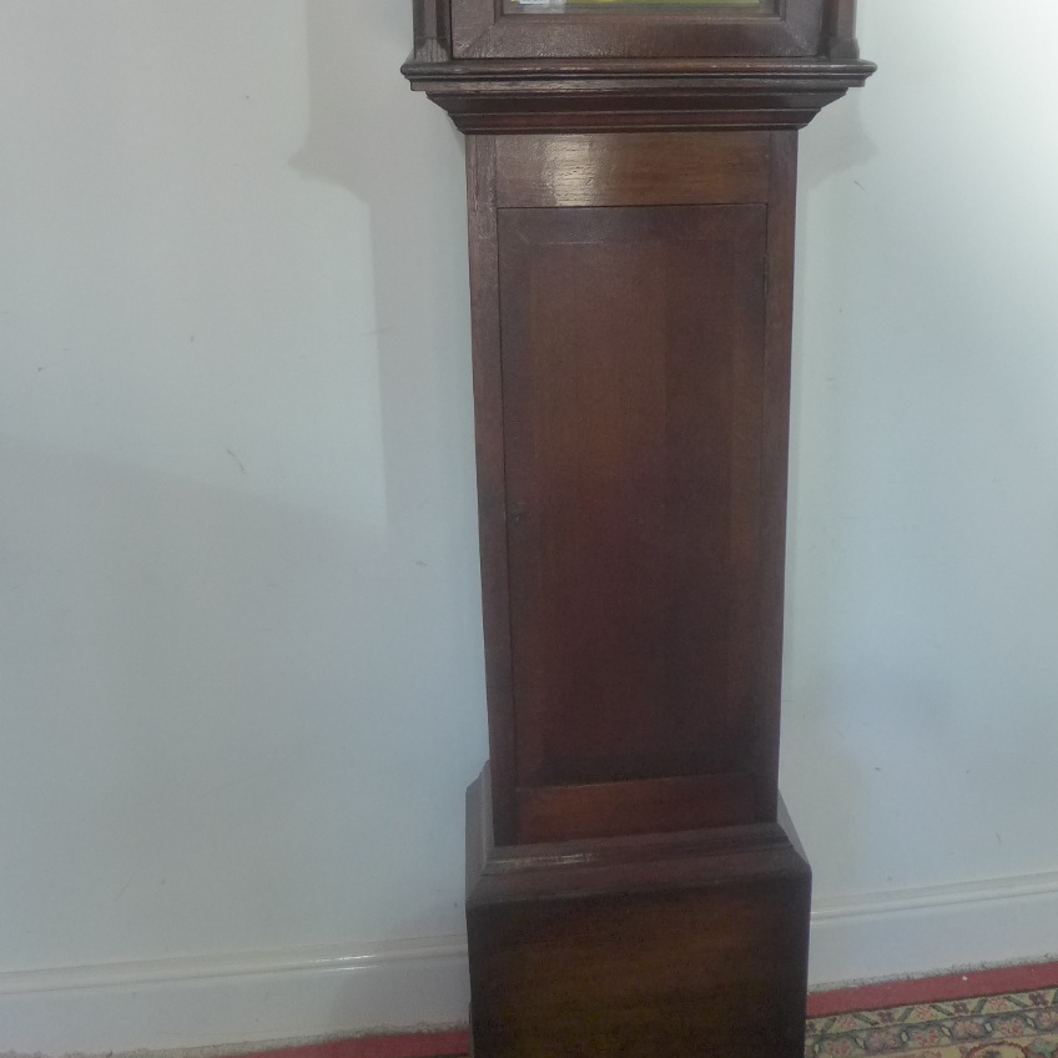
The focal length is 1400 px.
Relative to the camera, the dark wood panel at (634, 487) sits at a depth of 5 feet.
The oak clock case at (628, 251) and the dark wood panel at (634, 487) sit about 1 foot from each other.
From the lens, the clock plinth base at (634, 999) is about 6 feet away.
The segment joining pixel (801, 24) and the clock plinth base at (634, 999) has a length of 4 feet.
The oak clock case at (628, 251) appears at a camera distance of 5 feet.
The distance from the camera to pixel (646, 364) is 5 feet.
